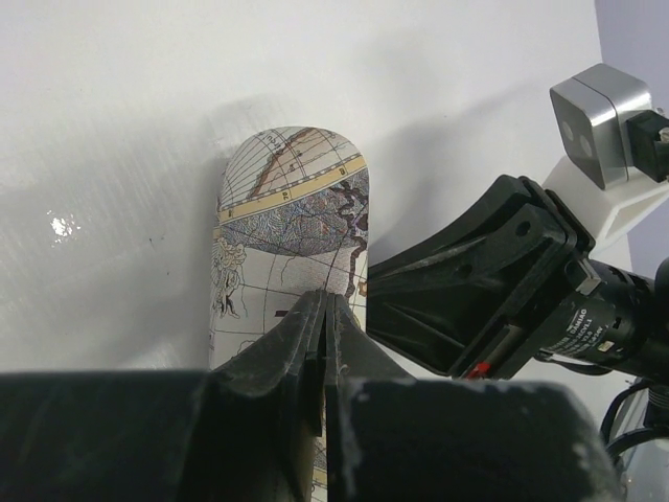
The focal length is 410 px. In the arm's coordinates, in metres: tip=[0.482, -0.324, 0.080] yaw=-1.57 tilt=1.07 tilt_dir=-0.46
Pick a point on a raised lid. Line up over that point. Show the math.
Raised lid: at (287, 209)
Going straight down, the gripper lands at: (241, 287)
Offset right in the image ≈ -0.009 m (measured in the arm's xy plane; from this camera angle, the point appears right of the landing spot)
Offset up in the image ≈ 0.033 m
Image right, in the arm's axes = (cos(yaw), sin(yaw)) = (cos(-1.57), sin(-1.57)) = (0.001, -1.000)
Image up, in the arm's axes = (-sin(yaw), cos(yaw)) = (1.000, 0.001)
Move = offset right · image right + offset up · image up = -0.009 · (0.001, -1.000) + 0.033 · (1.000, 0.001) = (0.033, 0.009) m
Goal = tip + move = (0.482, -0.324) + (0.033, 0.009) = (0.515, -0.315) m
Length of the move = √(0.033² + 0.009²) = 0.034 m
Lined up already (within 0.02 m)? 0.034 ≥ 0.02, so no
